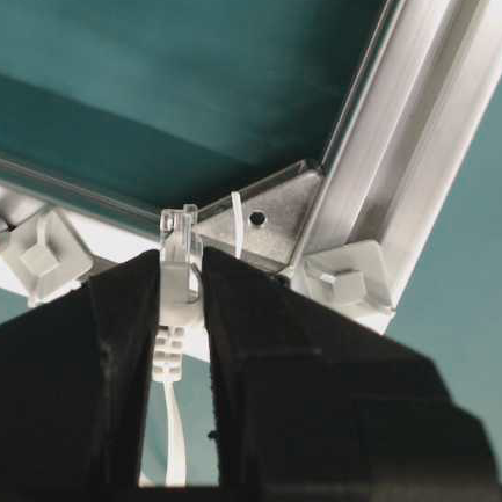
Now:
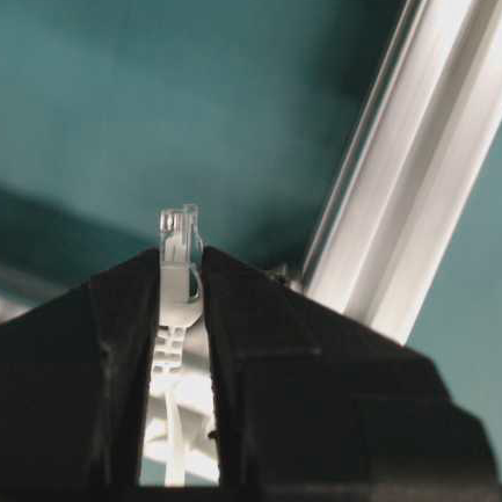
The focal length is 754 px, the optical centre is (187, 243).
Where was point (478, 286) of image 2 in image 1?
out of view
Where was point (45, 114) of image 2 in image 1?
out of view
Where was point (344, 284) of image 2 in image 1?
[363, 164]
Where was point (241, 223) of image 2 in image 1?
[255, 110]
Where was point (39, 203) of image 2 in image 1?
[45, 91]
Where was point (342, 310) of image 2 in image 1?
[360, 192]
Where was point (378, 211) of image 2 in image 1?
[400, 86]
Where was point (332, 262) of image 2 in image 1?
[350, 140]
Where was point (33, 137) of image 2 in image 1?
[37, 19]
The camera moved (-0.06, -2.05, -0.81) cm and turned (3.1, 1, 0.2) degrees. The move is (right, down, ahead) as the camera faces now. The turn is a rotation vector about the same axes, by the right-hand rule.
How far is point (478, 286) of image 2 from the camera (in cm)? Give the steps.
In image 1: out of view, so can't triangulate
Estimated depth ≈ 22.8 cm
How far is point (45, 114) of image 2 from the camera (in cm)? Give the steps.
In image 1: out of view, so can't triangulate
Estimated depth ≈ 22.7 cm
